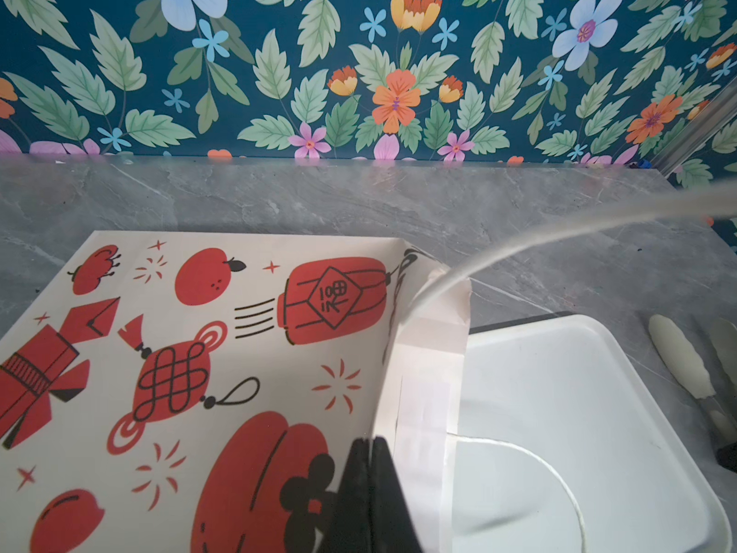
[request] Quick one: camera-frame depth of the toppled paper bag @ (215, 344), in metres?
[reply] 0.211 metres
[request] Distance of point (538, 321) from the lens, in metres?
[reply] 0.354 metres
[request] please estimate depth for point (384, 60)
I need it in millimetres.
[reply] 404 millimetres
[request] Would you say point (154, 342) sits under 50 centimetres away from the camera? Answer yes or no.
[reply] yes
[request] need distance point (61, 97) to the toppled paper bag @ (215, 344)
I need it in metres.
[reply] 0.382 metres
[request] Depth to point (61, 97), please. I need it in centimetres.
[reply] 36.7 centimetres
